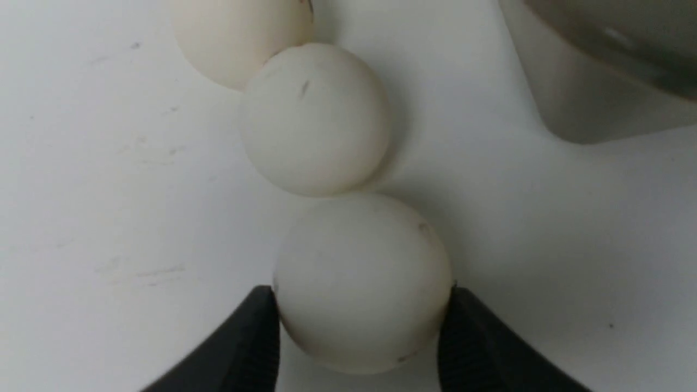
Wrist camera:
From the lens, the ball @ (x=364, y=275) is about 9.7 cm away.
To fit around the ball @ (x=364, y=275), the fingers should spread 3.9 cm.
